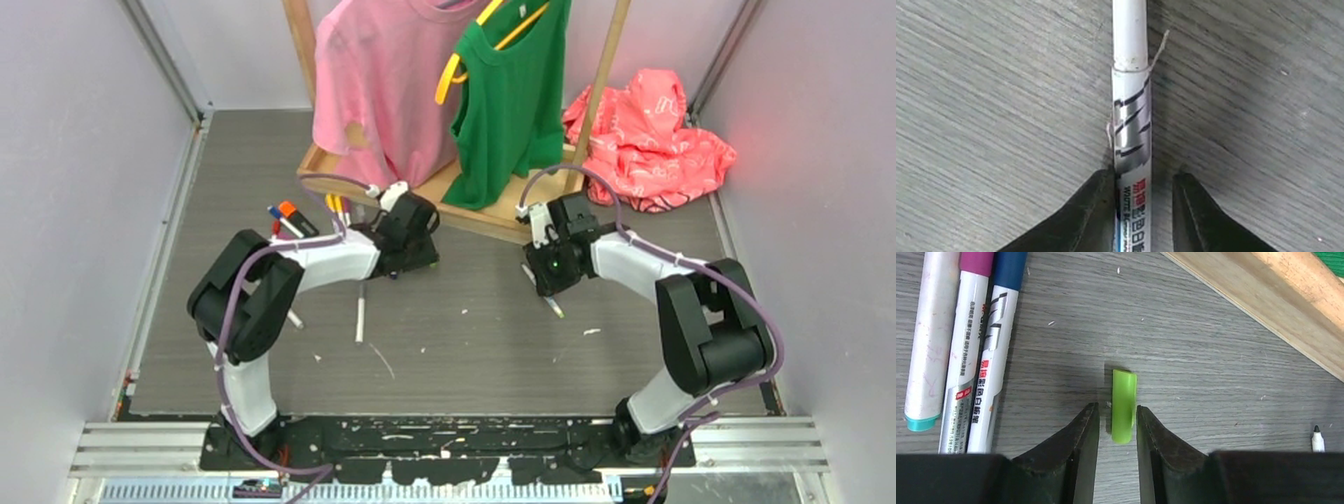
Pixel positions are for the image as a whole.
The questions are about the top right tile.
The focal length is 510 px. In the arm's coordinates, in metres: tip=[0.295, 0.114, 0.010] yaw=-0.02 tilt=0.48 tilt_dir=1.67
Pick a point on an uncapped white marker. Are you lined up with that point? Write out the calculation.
Uncapped white marker: at (1126, 26)
Spot straight below the gripper: (1142, 182)
Offset right in the image ≈ -0.003 m
Offset up in the image ≈ 0.048 m
Image right, in the arm's axes = (cos(yaw), sin(yaw)) = (cos(-0.02), sin(-0.02)) = (1.000, -0.020)
Image up, in the arm's axes = (-sin(yaw), cos(yaw)) = (0.020, 1.000)
Move = offset right · image right + offset up · image up = -0.003 · (1.000, -0.020) + 0.048 · (0.020, 1.000) = (-0.002, 0.048) m
Goal = tip + move = (0.295, 0.114) + (-0.002, 0.048) = (0.293, 0.162) m
Length of the move = √((-0.002)² + 0.048²) = 0.048 m
Lined up (within 0.02 m)? 0.048 ≥ 0.02, so no
